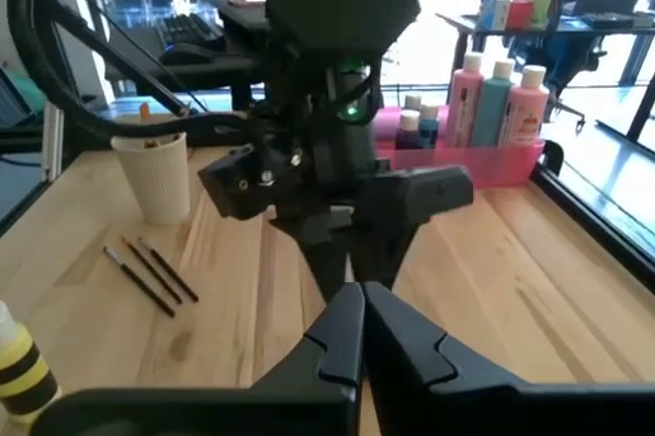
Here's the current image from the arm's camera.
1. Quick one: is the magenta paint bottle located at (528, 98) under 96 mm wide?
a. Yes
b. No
a. Yes
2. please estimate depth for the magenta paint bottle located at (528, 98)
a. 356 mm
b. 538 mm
b. 538 mm
